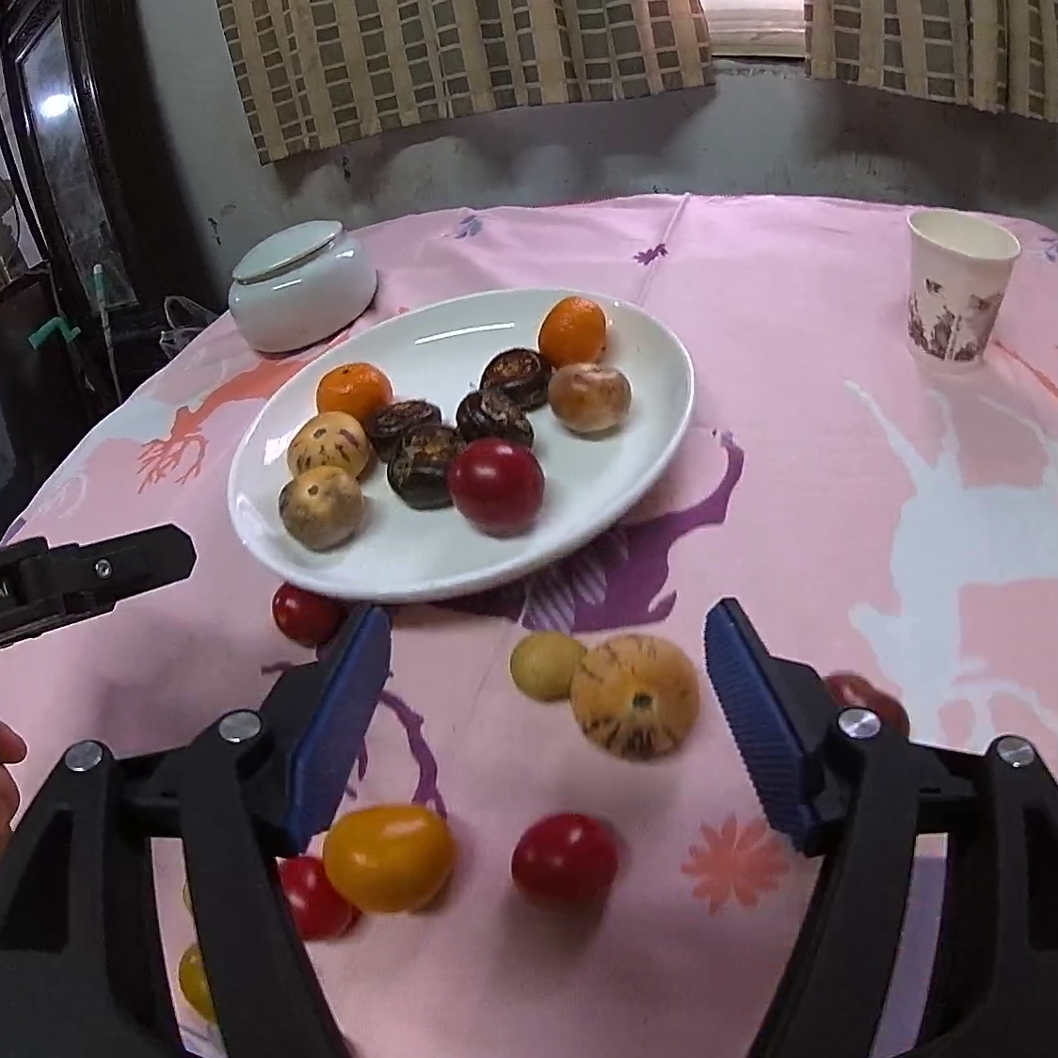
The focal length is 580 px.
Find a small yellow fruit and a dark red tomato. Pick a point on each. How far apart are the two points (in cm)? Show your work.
Small yellow fruit: pixel (545, 661), depth ≈ 19.0 cm
Dark red tomato: pixel (498, 482), depth ≈ 23.4 cm
Offset across the image ≈ 6.3 cm
Depth offset = 23.4 - 19.0 = 4.4 cm
Distance = sqrt(offset across the image^2 + depth offset^2) = sqrt(6.3^2 + 4.4^2) = 7.7 cm
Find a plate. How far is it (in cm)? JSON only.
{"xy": [408, 554], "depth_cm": 25.7}
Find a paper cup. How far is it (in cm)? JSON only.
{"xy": [963, 262], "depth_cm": 23.1}
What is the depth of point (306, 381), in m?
0.355
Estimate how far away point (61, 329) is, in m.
1.180
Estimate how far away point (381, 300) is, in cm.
48.5
